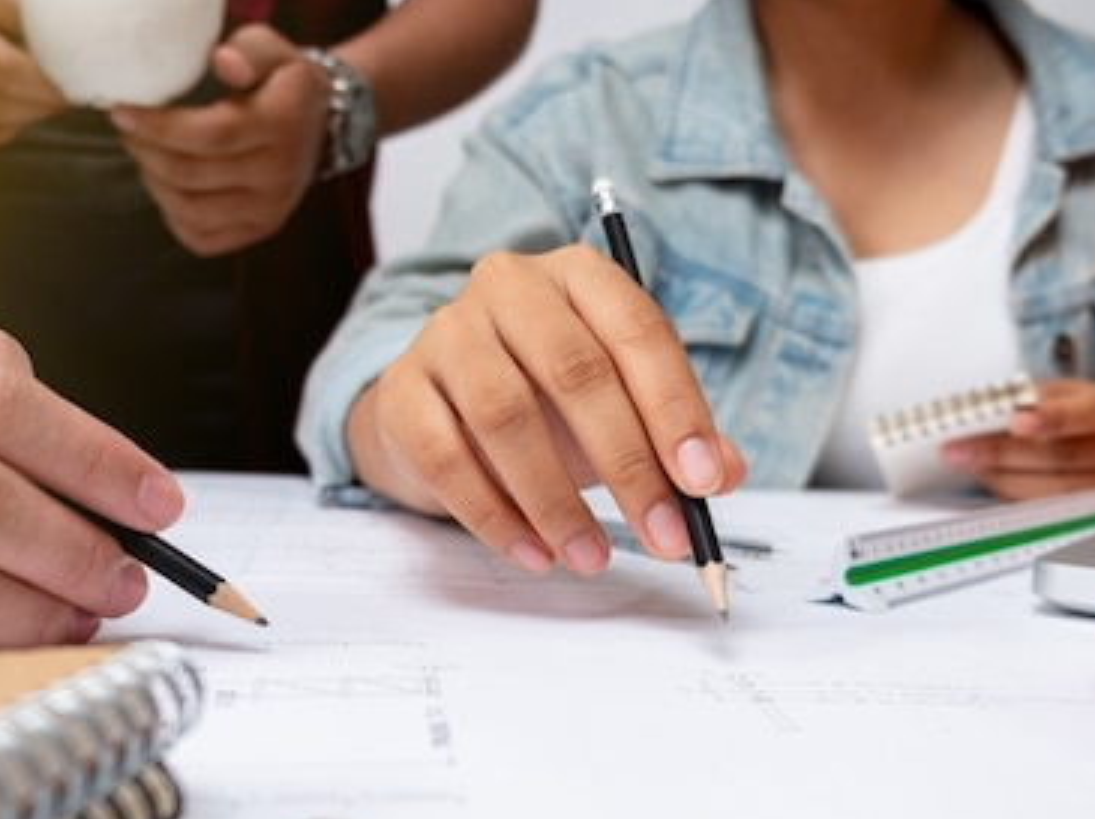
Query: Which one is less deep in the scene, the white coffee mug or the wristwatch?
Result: The white coffee mug.
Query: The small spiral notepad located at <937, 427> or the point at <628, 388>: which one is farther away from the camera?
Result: The small spiral notepad located at <937, 427>.
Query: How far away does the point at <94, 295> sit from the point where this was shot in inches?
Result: About 36.4 inches.
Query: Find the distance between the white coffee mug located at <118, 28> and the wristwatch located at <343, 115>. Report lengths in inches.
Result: About 9.2 inches.
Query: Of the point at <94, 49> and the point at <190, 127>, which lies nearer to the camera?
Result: The point at <94, 49>.
